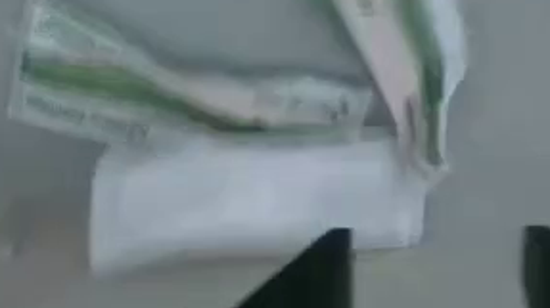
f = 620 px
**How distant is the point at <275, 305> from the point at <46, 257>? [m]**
0.123m

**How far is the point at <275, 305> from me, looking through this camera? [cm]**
7.6cm

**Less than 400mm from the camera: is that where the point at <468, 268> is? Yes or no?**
yes

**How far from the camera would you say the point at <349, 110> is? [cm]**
16.2cm

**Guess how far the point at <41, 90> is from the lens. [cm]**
15.9cm

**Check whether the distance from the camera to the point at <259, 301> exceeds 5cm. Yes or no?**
yes

